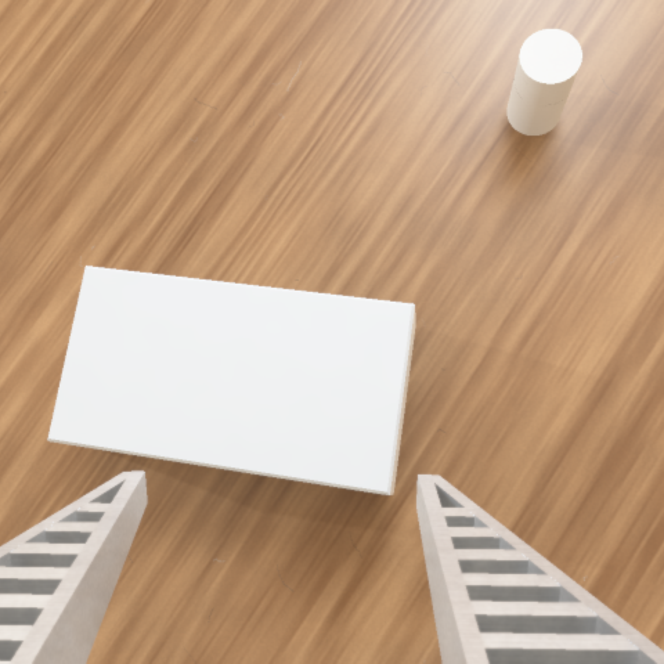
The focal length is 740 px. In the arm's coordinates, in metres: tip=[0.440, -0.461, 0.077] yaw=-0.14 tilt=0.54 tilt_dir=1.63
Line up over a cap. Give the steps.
Cap: at (542, 80)
Where the gripper would land: (325, 487)
Error right in the image ≈ 0.062 m
Error up in the image ≈ 0.110 m
Image right, in the arm's axes = (cos(yaw), sin(yaw)) = (cos(-0.14), sin(-0.14)) = (0.990, -0.140)
Image up, in the arm's axes = (-sin(yaw), cos(yaw)) = (0.140, 0.990)
Move = error right × image right + error up × image up = 0.062 × (0.990, -0.140) + 0.110 × (0.140, 0.990) = (0.077, 0.100) m
Target = tip + move = (0.440, -0.461) + (0.077, 0.100) = (0.517, -0.361) m
Distance to move = √(0.077² + 0.100²) = 0.126 m
Lined up before the move (within 0.02 m)? 0.126 ≥ 0.02, so no
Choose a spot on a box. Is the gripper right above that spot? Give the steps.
Box: at (238, 378)
Where the gripper would land: (325, 487)
Error right in the image ≈ -0.020 m
Error up in the image ≈ 0.028 m
Image right, in the arm's axes = (cos(yaw), sin(yaw)) = (cos(-0.14), sin(-0.14)) = (0.990, -0.140)
Image up, in the arm's axes = (-sin(yaw), cos(yaw)) = (0.140, 0.990)
Move = error right × image right + error up × image up = -0.020 × (0.990, -0.140) + 0.028 × (0.140, 0.990) = (-0.016, 0.031) m
Target = tip + move = (0.440, -0.461) + (-0.016, 0.031) = (0.424, -0.430) m
Distance to move = √((-0.016)² + 0.031²) = 0.035 m
Lined up (within 0.02 m)? 0.035 ≥ 0.02, so no
